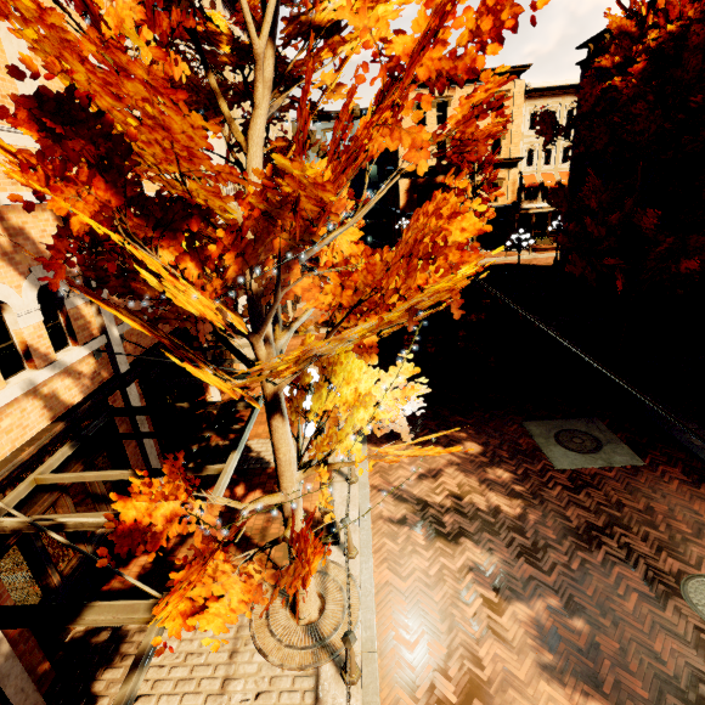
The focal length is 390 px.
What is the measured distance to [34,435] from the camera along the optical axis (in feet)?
18.6

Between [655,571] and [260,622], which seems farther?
[655,571]

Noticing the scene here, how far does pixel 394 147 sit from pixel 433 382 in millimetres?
11526

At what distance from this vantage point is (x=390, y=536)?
789cm

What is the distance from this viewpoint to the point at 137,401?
26.5 feet

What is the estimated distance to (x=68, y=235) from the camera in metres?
2.37

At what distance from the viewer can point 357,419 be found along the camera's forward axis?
4626 mm

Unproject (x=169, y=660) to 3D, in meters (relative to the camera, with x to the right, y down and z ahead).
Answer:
(-2.77, 4.66, 5.90)

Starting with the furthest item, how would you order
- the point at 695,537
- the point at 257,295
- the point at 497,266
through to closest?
the point at 497,266 → the point at 695,537 → the point at 257,295

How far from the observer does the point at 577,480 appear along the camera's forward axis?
894 centimetres

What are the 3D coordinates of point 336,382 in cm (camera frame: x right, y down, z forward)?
(-22, 39, 521)

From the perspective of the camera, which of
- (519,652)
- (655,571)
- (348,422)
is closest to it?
(348,422)

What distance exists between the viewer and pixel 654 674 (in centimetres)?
549

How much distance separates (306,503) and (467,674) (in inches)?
167

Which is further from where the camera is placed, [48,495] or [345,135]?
[48,495]

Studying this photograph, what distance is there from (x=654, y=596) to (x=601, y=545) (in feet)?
3.39

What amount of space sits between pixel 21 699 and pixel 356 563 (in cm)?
496

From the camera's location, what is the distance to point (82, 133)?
2194mm

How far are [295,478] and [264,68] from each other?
474 centimetres

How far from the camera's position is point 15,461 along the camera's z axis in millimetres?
5141

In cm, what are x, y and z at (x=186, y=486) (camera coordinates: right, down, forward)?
(-181, 146, 423)

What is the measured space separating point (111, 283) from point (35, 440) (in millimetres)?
3116

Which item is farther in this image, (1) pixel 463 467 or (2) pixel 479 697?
(1) pixel 463 467
